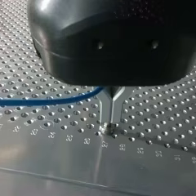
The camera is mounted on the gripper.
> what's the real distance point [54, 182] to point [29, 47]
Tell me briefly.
~280 mm
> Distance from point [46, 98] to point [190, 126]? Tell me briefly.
Just about 189 mm.
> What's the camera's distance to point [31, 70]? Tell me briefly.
Maybe 379 mm.
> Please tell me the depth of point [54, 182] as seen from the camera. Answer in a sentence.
Point [54, 182] sits about 227 mm away.
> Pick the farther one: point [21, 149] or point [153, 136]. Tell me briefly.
Farther: point [153, 136]
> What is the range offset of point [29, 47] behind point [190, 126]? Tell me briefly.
by 120 mm
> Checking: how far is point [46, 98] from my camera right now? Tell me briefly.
About 328 mm.
